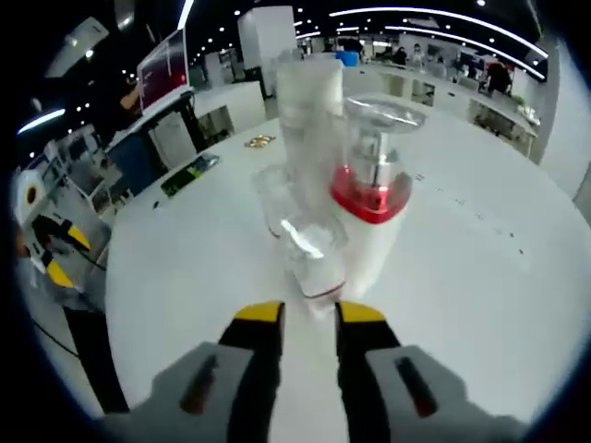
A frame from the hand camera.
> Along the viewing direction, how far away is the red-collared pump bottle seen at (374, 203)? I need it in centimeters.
8
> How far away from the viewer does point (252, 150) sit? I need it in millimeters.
417
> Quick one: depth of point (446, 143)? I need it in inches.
15
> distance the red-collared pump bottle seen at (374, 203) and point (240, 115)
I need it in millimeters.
2055
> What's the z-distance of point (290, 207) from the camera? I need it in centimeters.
13
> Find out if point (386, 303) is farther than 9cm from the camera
Yes.
